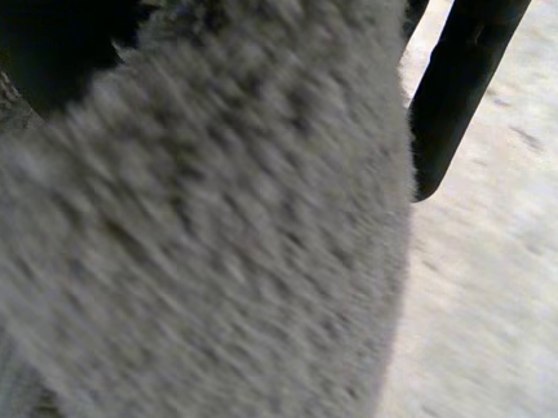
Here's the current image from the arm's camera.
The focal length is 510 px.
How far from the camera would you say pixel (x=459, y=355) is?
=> About 510 millimetres
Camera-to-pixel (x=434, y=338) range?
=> About 513 millimetres
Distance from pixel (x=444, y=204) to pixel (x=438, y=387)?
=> About 193 millimetres
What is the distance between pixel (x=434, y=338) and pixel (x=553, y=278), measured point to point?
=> About 153 millimetres
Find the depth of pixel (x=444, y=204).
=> About 571 millimetres
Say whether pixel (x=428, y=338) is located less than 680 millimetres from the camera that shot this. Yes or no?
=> Yes
